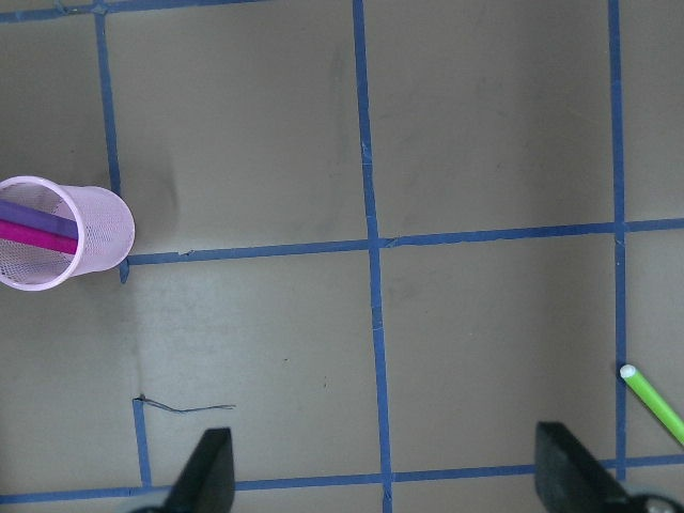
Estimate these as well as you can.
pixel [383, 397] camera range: 49.7 cm
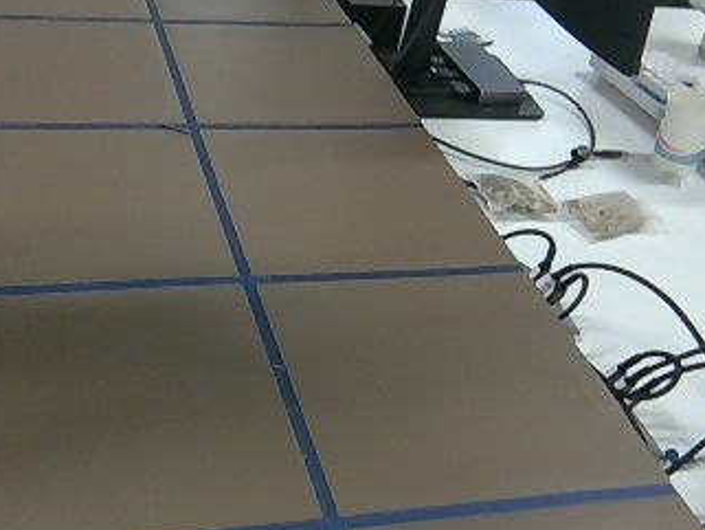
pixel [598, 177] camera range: 117.4 cm
